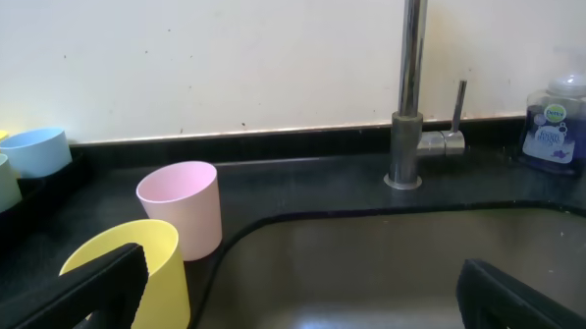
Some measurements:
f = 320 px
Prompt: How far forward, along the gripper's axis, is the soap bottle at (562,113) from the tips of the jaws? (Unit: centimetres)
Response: Around 30.7 centimetres

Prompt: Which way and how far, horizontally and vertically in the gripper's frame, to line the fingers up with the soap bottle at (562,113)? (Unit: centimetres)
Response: Right 31.5 centimetres; down 6.4 centimetres

